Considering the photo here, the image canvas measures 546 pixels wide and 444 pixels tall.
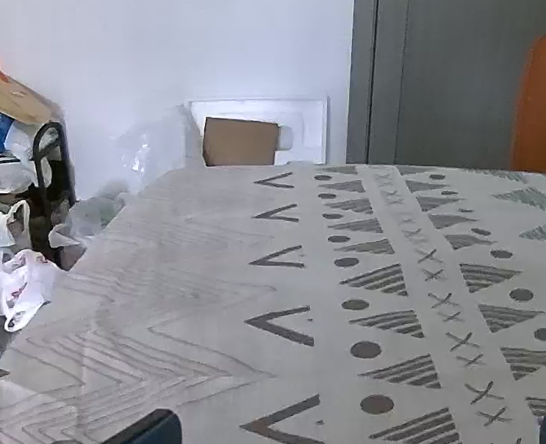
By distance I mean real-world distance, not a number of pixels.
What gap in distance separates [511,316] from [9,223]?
1580mm

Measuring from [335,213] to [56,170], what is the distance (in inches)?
63.78

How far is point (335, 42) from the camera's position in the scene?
5.667ft

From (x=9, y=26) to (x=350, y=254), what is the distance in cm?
184.6

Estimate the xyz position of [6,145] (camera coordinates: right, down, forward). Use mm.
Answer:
(-900, -272, 1676)

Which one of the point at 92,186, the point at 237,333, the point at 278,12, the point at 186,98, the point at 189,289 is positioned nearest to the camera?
the point at 237,333

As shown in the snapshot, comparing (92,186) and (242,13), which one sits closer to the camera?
(242,13)

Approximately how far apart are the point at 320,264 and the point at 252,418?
0.539ft

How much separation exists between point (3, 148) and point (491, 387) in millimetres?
1778

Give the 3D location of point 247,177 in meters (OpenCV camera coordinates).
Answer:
(-0.029, -0.049, 0.608)

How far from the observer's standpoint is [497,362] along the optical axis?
0.313m

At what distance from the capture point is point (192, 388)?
0.303 m

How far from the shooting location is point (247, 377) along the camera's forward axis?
0.311m

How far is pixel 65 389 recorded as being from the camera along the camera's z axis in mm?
303

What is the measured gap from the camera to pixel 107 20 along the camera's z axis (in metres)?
1.743

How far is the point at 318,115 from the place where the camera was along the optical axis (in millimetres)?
1810

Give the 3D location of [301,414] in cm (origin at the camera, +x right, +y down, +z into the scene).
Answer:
(1.4, 10.4, 28.5)

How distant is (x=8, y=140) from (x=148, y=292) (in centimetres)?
154.4

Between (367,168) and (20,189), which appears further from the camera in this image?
(20,189)

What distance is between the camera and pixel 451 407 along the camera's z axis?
0.929 ft

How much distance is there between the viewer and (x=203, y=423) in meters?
0.279

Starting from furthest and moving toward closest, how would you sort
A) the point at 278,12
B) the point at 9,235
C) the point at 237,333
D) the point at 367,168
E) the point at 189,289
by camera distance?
the point at 278,12 > the point at 9,235 > the point at 367,168 > the point at 189,289 > the point at 237,333

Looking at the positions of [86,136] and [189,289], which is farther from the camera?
[86,136]
